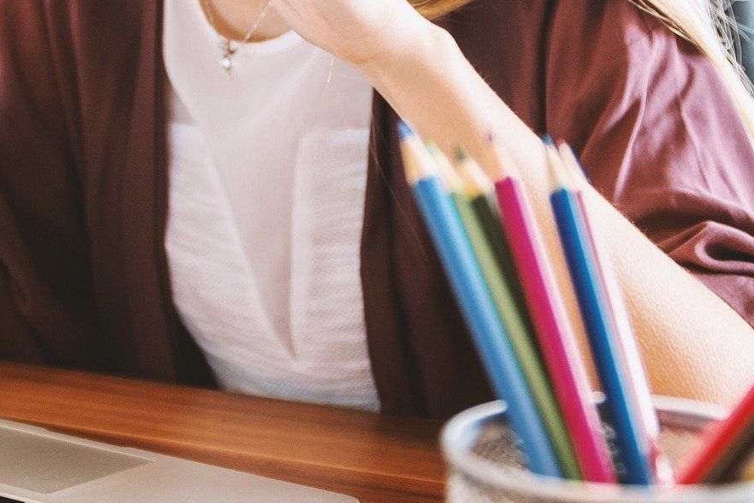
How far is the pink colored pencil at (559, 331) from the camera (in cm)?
33.5
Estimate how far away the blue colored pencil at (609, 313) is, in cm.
36.0
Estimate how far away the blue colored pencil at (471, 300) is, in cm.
33.8
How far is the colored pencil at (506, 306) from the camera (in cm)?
34.3
